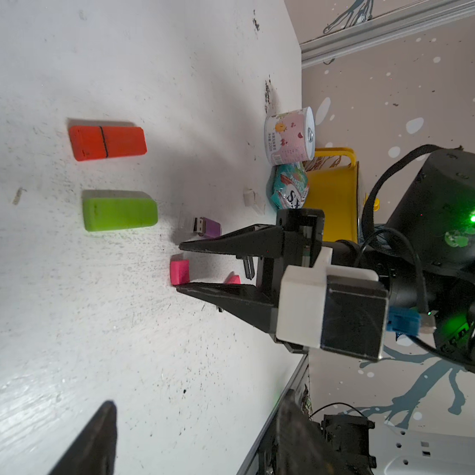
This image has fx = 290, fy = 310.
Q1. What depth would a depth sensor at the camera report for the green cover at pixel (106,213)?
A1. Approximately 6.5 in

Q2. Can I get the width of the green cover at pixel (106,213)?
A2. Approximately 0.7 in

